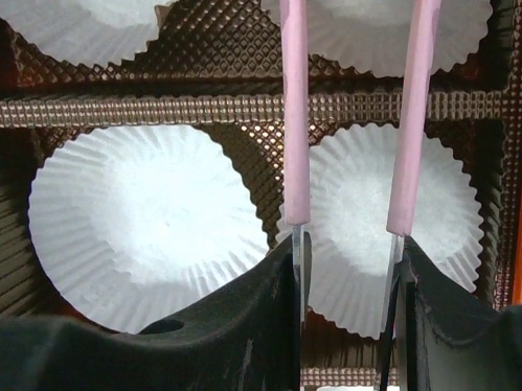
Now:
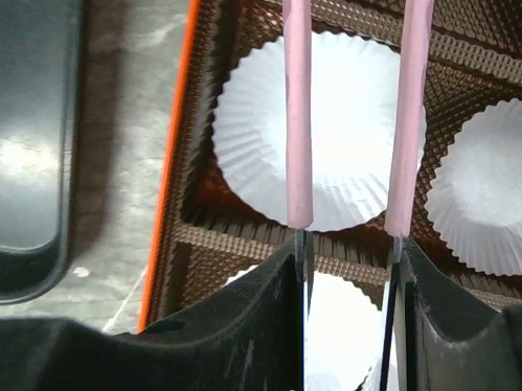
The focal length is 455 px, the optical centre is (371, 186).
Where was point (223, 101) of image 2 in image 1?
[36, 228]
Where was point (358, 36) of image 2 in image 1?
[129, 122]
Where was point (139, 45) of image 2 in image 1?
out of view
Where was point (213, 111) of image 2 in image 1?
[29, 241]
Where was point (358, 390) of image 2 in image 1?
out of view
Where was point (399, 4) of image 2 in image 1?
[175, 70]
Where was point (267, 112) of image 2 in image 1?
[97, 222]
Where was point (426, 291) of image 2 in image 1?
on the gripper
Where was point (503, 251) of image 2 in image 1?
hidden
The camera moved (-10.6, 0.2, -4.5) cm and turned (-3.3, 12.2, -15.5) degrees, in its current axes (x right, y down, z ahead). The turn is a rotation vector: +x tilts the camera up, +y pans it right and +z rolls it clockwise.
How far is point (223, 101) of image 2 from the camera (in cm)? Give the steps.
In image 1: (36, 228)
Lens distortion: small
Corrected for the turn = (36, 228) rotated by (3.3, -12.2, 15.5) degrees = (-139, 82)
Shift in x = -139 − 223 = -362 px
Pixels from centre = -139 − 371 = -510 px
Depth = (focal length × move right − pixels from centre × move ahead) / shift = (455 × (-10.6) − (-510) × (-4.5)) / (-362) = (-4823 − 2295) / (-362) = -7118 / (-362) = 19.7 cm
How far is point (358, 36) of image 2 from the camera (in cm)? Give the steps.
In image 1: (129, 122)
Lens distortion: small
Corrected for the turn = (129, 122) rotated by (3.3, -12.2, 15.5) degrees = (19, -4)
Shift in x = 19 − 358 = -339 px
Pixels from centre = 19 − 371 = -352 px
Depth = (focal length × move right − pixels from centre × move ahead) / shift = (455 × (-10.6) − (-352) × (-4.5)) / (-339) = (-4823 − 1584) / (-339) = -6407 / (-339) = 18.9 cm
